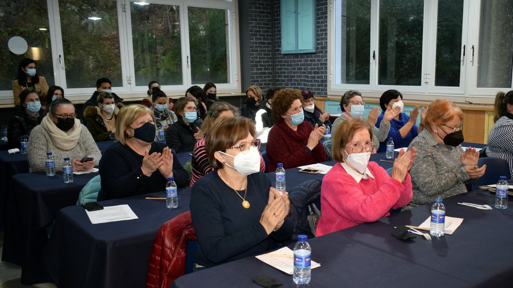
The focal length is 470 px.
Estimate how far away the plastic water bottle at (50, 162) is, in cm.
379.5
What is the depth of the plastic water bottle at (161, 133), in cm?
646.1
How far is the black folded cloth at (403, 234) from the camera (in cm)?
212.9
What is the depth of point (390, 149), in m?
4.566
